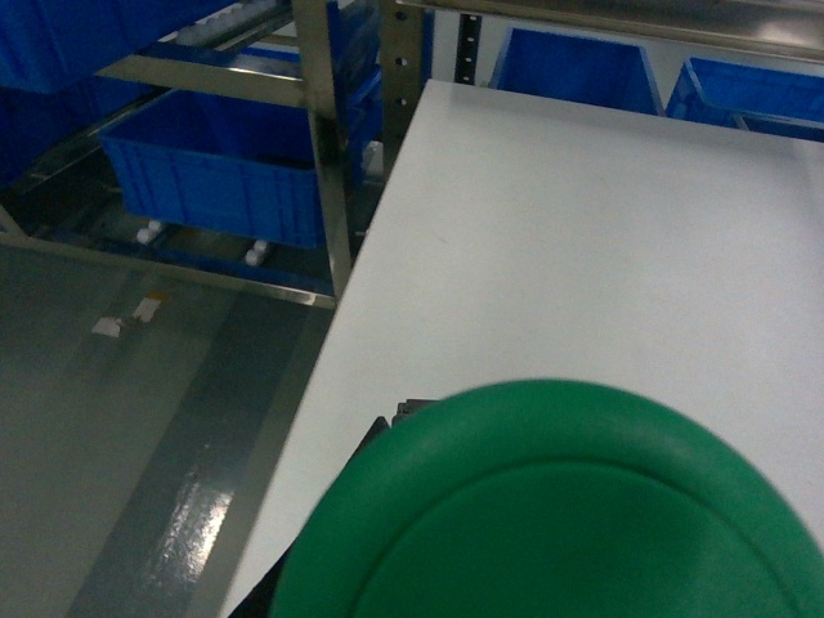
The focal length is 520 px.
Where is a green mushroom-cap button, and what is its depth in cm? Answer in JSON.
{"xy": [567, 509], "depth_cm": 6.8}
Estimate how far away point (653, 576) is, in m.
0.064
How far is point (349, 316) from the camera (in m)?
0.326
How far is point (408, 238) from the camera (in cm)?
36.8
